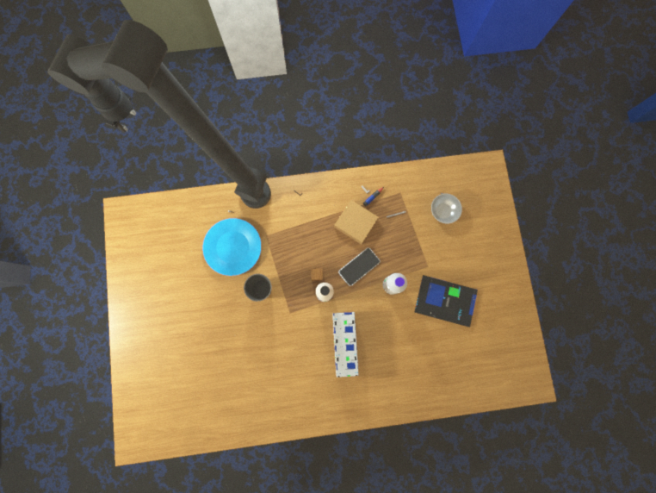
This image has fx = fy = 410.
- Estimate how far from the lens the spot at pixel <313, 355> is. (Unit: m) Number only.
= 1.39
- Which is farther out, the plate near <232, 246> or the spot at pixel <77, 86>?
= plate near <232, 246>
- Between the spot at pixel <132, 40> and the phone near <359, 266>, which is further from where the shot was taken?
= phone near <359, 266>
